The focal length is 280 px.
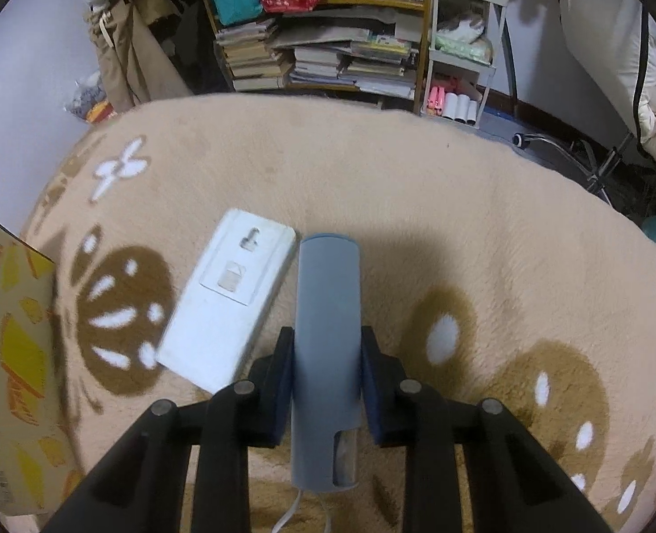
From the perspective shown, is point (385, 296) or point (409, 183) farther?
point (409, 183)

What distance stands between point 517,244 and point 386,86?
2.662 ft

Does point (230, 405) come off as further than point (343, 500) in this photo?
No

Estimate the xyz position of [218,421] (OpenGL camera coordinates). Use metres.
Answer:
(-0.029, -0.041, -0.060)

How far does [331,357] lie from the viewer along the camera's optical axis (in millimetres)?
98

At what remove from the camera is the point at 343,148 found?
0.685ft

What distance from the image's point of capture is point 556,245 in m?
0.163

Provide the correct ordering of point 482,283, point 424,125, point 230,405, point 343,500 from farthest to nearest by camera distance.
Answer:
point 424,125
point 482,283
point 343,500
point 230,405

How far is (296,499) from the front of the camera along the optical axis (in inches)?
4.41

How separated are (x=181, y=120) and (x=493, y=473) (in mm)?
367

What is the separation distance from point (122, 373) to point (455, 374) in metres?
0.216

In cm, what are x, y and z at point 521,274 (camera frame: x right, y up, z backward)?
(13.2, -0.5, -15.5)

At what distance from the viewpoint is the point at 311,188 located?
0.192 meters

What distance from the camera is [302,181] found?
0.643 feet

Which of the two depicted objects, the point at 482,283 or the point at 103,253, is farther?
the point at 103,253

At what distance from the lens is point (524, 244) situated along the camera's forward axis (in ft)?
0.539

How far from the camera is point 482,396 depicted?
0.125 m

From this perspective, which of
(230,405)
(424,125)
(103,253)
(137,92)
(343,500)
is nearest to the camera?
(230,405)

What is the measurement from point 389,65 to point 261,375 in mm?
924

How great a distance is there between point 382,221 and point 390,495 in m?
0.170

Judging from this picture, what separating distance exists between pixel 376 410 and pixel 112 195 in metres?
0.291

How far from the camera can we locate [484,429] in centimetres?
5.5

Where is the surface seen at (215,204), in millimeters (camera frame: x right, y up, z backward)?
(-84, 46, -191)
